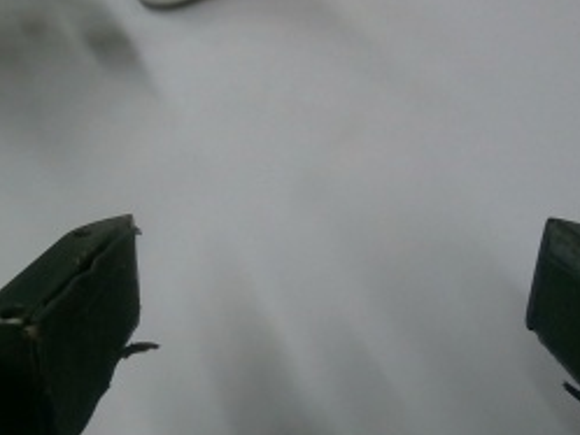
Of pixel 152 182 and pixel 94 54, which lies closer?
pixel 152 182

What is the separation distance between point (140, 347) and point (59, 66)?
0.167 meters

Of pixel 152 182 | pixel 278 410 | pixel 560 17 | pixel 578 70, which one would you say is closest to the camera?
pixel 278 410

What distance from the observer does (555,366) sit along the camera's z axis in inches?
5.54

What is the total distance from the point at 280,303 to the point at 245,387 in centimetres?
2.8

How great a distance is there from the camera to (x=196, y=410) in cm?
14.0

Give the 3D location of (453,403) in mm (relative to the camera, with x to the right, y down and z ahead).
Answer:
(44, 50, 136)

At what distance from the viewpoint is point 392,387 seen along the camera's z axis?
14.1cm

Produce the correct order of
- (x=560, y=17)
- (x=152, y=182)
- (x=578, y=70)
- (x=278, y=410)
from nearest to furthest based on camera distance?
(x=278, y=410)
(x=152, y=182)
(x=578, y=70)
(x=560, y=17)

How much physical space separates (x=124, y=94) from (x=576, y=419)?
21.3cm

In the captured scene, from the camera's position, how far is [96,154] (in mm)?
209

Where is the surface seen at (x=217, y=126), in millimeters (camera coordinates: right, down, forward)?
(-31, -38, 214)

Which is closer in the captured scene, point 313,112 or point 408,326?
point 408,326

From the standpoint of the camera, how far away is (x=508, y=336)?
0.147 meters

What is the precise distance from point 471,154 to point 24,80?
211 millimetres

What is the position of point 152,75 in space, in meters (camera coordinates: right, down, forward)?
(-0.065, -0.068, 0.240)

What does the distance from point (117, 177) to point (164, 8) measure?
12.5 centimetres

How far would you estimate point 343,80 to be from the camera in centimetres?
22.6

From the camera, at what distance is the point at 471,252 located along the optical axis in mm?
166

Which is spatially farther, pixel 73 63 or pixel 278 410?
pixel 73 63

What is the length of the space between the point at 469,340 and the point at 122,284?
0.339 ft

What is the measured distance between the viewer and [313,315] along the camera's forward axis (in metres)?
0.156

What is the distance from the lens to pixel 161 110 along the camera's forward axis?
223mm
